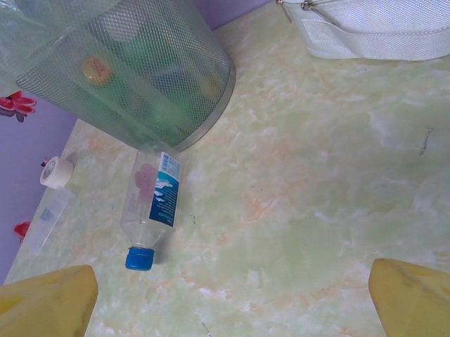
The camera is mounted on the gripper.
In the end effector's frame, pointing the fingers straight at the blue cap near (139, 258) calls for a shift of 10.1 cm to the left and 15.0 cm down.
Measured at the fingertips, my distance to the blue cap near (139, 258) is 24.9 cm.
